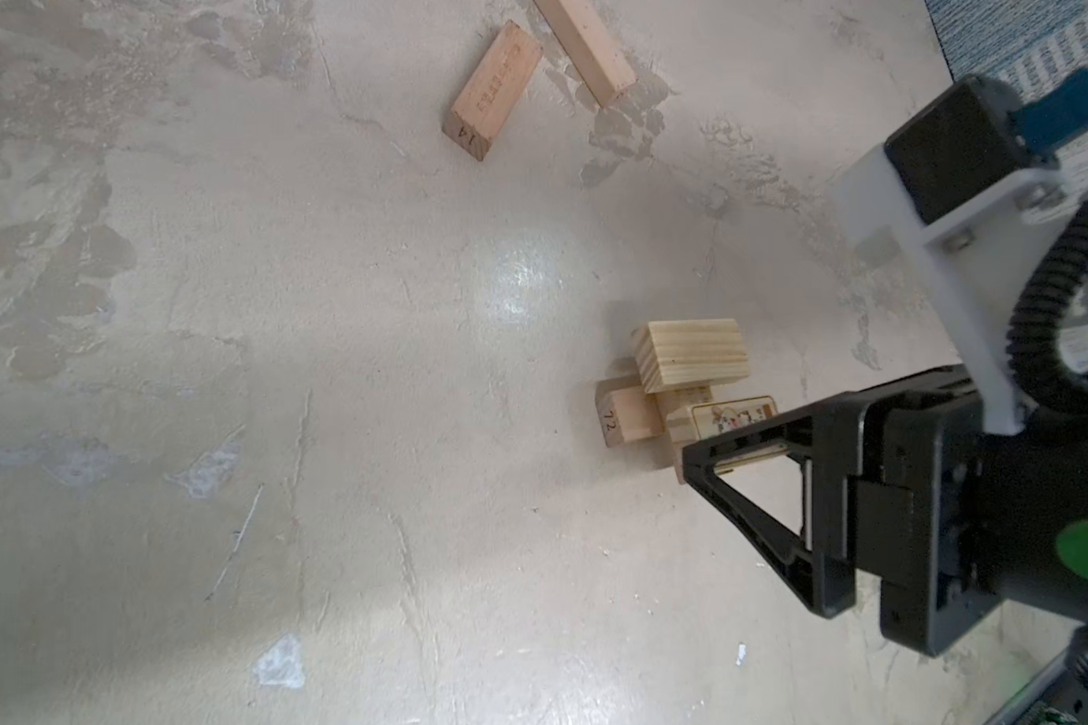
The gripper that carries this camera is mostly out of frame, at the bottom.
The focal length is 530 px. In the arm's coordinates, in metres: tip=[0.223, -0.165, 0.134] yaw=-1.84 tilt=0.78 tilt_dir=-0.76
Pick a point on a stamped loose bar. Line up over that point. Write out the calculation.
Stamped loose bar: at (493, 91)
Spot straight below the gripper: (372, 621)
Offset right in the picture ≈ 0.049 m
Offset up in the picture ≈ 0.237 m
Picture right, in the arm's axes = (cos(yaw), sin(yaw)) = (cos(-1.84), sin(-1.84)) = (-0.266, -0.964)
Picture up, in the arm's axes = (-sin(yaw), cos(yaw)) = (0.964, -0.266)
Move = offset right × picture right + offset up × picture up = 0.049 × (-0.266, -0.964) + 0.237 × (0.964, -0.266) = (0.215, -0.110) m
Target = tip + move = (0.223, -0.165) + (0.215, -0.110) = (0.438, -0.275) m
Distance to move = √(0.215² + (-0.110)²) = 0.242 m
Lined up before the move (within 0.02 m)? 0.242 ≥ 0.02, so no
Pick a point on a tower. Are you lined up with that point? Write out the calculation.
Tower: at (682, 394)
Spot straight below the gripper: (372, 621)
Offset right in the picture ≈ 0.139 m
Offset up in the picture ≈ 0.092 m
Picture right, in the arm's axes = (cos(yaw), sin(yaw)) = (cos(-1.84), sin(-1.84)) = (-0.266, -0.964)
Picture up, in the arm's axes = (-sin(yaw), cos(yaw)) = (0.964, -0.266)
Move = offset right × picture right + offset up × picture up = 0.139 × (-0.266, -0.964) + 0.092 × (0.964, -0.266) = (0.052, -0.158) m
Target = tip + move = (0.223, -0.165) + (0.052, -0.158) = (0.275, -0.323) m
Distance to move = √(0.052² + (-0.158)²) = 0.166 m
Lined up (within 0.02 m)? 0.166 ≥ 0.02, so no
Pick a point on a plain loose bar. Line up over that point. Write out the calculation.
Plain loose bar: at (584, 37)
Spot straight below the gripper: (372, 621)
Offset right in the picture ≈ 0.108 m
Offset up in the picture ≈ 0.296 m
Picture right, in the arm's axes = (cos(yaw), sin(yaw)) = (cos(-1.84), sin(-1.84)) = (-0.266, -0.964)
Picture up, in the arm's axes = (-sin(yaw), cos(yaw)) = (0.964, -0.266)
Move = offset right × picture right + offset up × picture up = 0.108 × (-0.266, -0.964) + 0.296 × (0.964, -0.266) = (0.257, -0.183) m
Target = tip + move = (0.223, -0.165) + (0.257, -0.183) = (0.480, -0.348) m
Distance to move = √(0.257² + (-0.183)²) = 0.315 m
Lined up before the move (within 0.02 m)? 0.315 ≥ 0.02, so no
